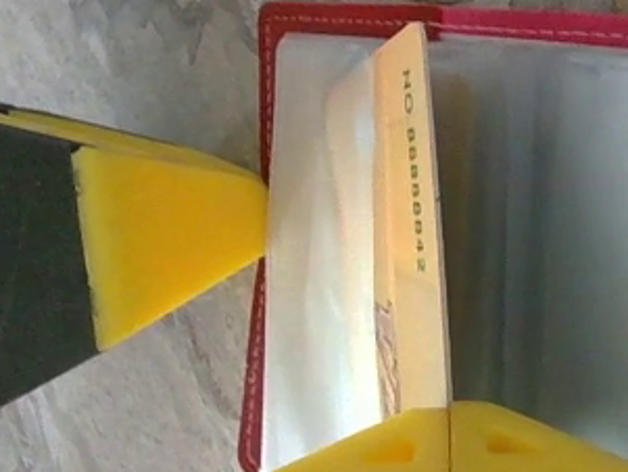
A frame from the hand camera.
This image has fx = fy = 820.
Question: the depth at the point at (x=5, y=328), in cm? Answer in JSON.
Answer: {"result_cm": 14.8}

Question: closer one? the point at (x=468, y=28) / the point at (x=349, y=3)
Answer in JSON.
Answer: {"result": "point at (x=468, y=28)"}

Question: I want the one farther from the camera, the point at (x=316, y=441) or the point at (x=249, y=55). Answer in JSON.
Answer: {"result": "point at (x=249, y=55)"}

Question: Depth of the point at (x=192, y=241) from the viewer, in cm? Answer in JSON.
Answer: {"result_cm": 15.6}

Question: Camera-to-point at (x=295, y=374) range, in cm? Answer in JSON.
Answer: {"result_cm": 16.0}

